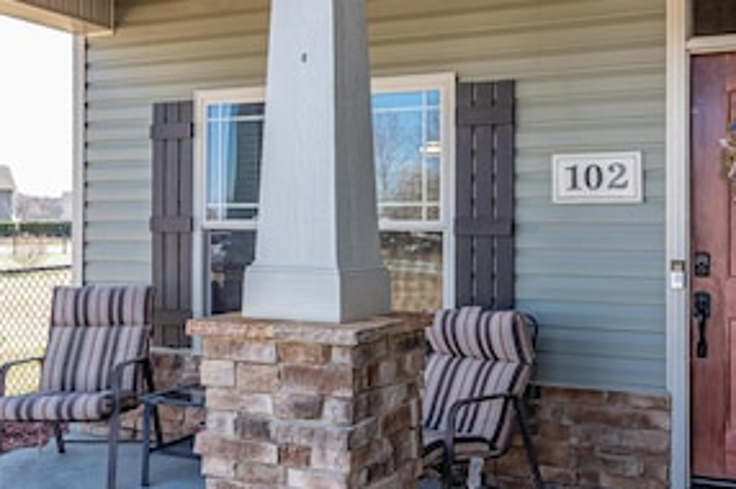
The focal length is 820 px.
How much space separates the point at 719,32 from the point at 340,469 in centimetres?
264

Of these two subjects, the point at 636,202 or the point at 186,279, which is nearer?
the point at 636,202

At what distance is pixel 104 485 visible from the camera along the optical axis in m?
4.09

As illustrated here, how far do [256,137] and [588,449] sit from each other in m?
2.48

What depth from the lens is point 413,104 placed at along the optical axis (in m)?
4.23

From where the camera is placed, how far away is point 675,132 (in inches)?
140

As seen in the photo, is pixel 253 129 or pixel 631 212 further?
pixel 253 129

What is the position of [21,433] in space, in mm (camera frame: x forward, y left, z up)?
(5249, 2161, -1194)

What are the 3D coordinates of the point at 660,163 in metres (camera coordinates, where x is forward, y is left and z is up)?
(3.61, -1.31, 0.36)

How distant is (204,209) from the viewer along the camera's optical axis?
15.9ft

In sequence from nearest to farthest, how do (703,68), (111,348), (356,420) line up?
(356,420) → (703,68) → (111,348)

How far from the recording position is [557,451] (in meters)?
3.76

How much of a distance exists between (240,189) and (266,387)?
268 cm

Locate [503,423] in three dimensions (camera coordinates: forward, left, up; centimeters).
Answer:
(347, -59, -77)

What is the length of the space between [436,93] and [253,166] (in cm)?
118

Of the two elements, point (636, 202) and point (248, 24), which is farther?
point (248, 24)

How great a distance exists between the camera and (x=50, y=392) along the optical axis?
14.7 ft

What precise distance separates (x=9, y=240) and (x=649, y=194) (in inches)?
704

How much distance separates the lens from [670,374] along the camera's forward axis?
3.56 meters

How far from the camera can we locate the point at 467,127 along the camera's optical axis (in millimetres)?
4010

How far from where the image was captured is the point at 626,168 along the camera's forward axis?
3.67 meters

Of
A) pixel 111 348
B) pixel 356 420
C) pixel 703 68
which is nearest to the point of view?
pixel 356 420

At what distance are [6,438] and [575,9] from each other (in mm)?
4137
